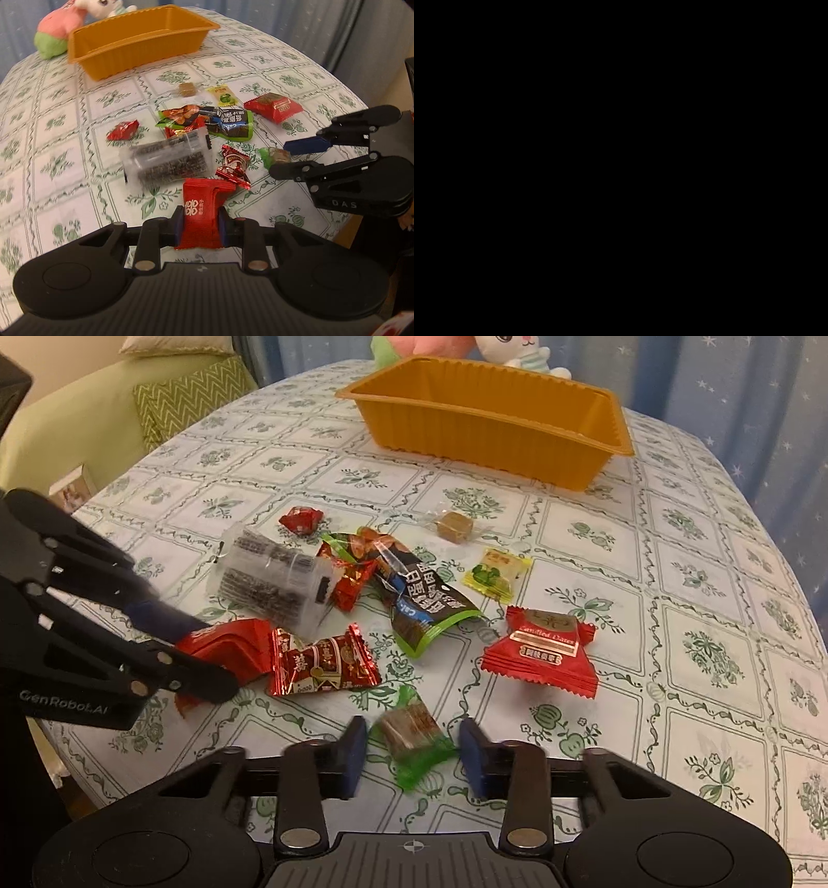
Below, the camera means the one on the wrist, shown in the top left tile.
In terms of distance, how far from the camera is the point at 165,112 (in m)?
0.223

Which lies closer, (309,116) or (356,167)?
(356,167)

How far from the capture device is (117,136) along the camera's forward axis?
0.668 ft

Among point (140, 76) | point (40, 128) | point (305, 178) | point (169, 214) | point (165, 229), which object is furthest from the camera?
point (140, 76)

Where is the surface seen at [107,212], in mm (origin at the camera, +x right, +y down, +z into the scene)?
(-91, 47, 167)

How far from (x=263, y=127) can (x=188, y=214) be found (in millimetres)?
157

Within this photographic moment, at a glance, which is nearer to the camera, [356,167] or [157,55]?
[356,167]

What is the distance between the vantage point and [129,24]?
1.135ft

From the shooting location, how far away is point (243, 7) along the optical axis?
0.699 m

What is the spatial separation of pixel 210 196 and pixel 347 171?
0.110 meters

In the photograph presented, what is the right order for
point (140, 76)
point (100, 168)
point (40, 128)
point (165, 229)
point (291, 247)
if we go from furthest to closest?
point (140, 76)
point (40, 128)
point (100, 168)
point (165, 229)
point (291, 247)

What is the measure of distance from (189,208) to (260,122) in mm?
160

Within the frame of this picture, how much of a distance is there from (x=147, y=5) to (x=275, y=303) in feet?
2.841

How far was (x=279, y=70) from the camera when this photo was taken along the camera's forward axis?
33.0cm

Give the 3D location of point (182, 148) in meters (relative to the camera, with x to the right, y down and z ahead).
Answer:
(-0.016, -0.013, 0.162)

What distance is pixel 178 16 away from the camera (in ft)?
1.172

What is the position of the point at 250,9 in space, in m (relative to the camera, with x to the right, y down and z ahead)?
(0.240, -0.764, 0.710)

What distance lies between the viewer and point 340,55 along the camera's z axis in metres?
0.872

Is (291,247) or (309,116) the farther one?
(309,116)

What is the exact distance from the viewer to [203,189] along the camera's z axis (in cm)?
14.8

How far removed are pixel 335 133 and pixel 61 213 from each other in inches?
11.65

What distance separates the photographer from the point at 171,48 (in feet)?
0.971
